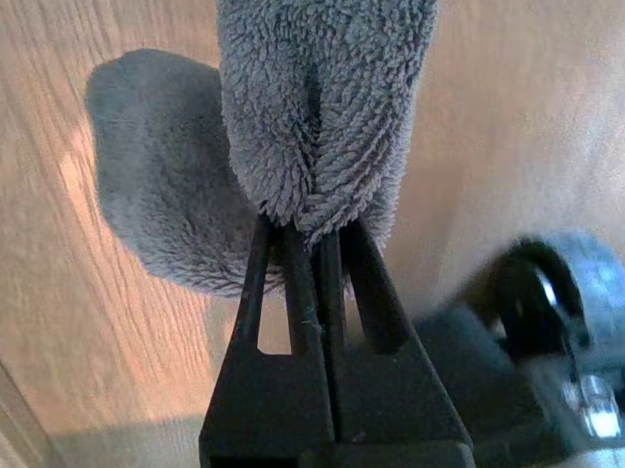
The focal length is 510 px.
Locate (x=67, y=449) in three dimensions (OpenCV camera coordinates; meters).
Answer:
(-0.339, 0.299, 0.672)

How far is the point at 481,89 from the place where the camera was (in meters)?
0.436

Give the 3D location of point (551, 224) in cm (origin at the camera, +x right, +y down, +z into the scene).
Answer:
(25.2, -1.0, 56.4)

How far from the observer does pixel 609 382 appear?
0.396m

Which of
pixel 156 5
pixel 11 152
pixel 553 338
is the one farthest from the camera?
pixel 553 338

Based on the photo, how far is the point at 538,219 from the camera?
0.555 metres

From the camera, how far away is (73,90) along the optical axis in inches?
14.10

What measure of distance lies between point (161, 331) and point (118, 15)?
1.126ft

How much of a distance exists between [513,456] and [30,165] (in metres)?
0.421

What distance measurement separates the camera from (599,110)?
477mm

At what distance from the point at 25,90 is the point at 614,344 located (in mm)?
492

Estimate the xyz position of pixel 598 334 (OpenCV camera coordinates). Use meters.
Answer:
(0.232, 0.082, 0.438)

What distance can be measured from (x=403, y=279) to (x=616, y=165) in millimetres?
237

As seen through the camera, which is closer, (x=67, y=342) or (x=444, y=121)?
(x=444, y=121)

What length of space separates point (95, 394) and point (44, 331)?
0.131 metres

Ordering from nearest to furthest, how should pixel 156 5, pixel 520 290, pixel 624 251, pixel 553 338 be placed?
pixel 156 5
pixel 553 338
pixel 520 290
pixel 624 251

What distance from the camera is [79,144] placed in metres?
0.386

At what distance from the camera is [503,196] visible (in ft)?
1.717

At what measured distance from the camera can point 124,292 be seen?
19.77 inches

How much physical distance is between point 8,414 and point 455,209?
537 millimetres

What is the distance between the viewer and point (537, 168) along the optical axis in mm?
509

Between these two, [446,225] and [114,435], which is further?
[114,435]

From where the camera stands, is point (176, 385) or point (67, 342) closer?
point (67, 342)
